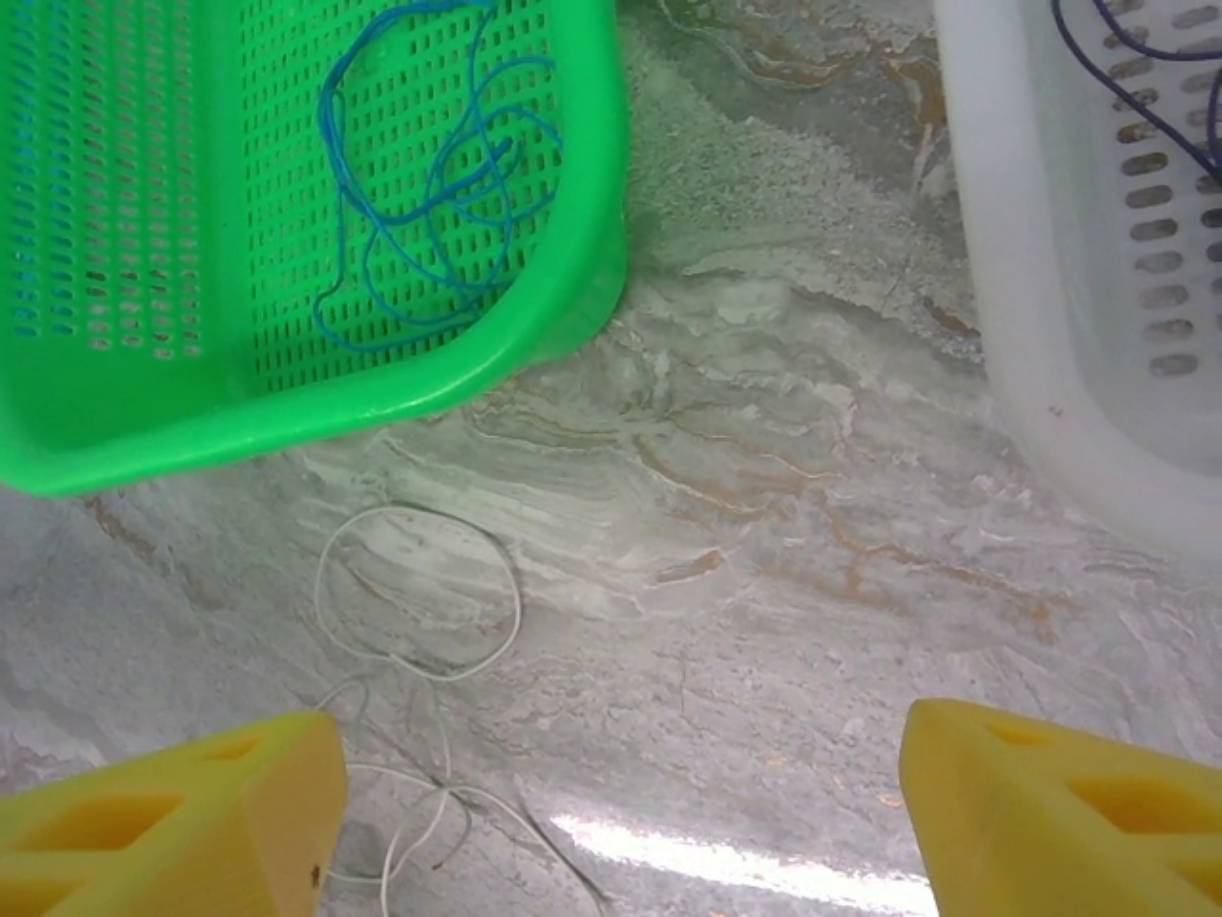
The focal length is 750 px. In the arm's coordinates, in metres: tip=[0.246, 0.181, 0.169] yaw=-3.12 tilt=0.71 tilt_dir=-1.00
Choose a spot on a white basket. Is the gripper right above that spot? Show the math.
White basket: at (1093, 234)
Spot straight below the gripper: (823, 636)
Gap right in the picture: about 0.082 m
Gap up in the picture: about 0.113 m
Picture right, in the arm's axes = (cos(yaw), sin(yaw)) = (cos(-3.12), sin(-3.12)) = (-1.000, -0.022)
Picture up, in the arm's axes = (-sin(yaw), cos(yaw)) = (0.022, -1.000)
Move = gap right * picture right + gap up * picture up = 0.082 * (-1.000, -0.022) + 0.113 * (0.022, -1.000) = (-0.080, -0.115) m
New position = tip + move = (0.246, 0.181) + (-0.080, -0.115) = (0.166, 0.066) m
Distance to move = sqrt((-0.080)^2 + (-0.115)^2) = 0.140 m
Lined up (within 0.02 m)? 0.140 >= 0.02, so no
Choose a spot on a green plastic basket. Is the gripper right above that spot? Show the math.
Green plastic basket: at (167, 201)
Spot straight below the gripper: (823, 636)
Gap right in the picture: about -0.265 m
Gap up in the picture: about 0.187 m
Picture right, in the arm's axes = (cos(yaw), sin(yaw)) = (cos(-3.12), sin(-3.12)) = (-1.000, -0.022)
Picture up, in the arm's axes = (-sin(yaw), cos(yaw)) = (0.022, -1.000)
Move = gap right * picture right + gap up * picture up = -0.265 * (-1.000, -0.022) + 0.187 * (0.022, -1.000) = (0.269, -0.181) m
New position = tip + move = (0.246, 0.181) + (0.269, -0.181) = (0.515, 0.000) m
Distance to move = sqrt(0.269^2 + (-0.181)^2) = 0.324 m
Lined up (within 0.02 m)? 0.324 >= 0.02, so no
